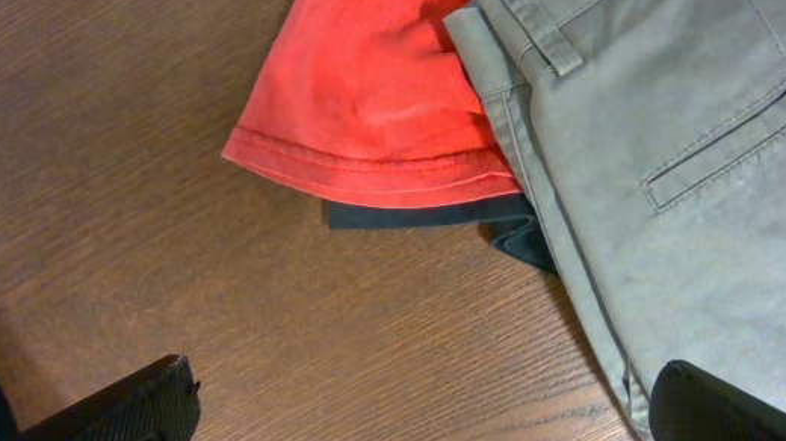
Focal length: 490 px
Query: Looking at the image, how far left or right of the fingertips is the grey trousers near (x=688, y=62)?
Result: Right by 10.0 cm
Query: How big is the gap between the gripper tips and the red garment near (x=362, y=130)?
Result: ~14.3 cm
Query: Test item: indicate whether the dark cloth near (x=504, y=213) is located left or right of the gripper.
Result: Right
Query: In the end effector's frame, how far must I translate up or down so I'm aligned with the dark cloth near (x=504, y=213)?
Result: Down by 2.0 cm
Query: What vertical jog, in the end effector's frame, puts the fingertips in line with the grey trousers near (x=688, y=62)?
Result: Up by 4.4 cm
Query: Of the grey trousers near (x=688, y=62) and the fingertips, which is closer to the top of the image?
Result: The grey trousers near (x=688, y=62)
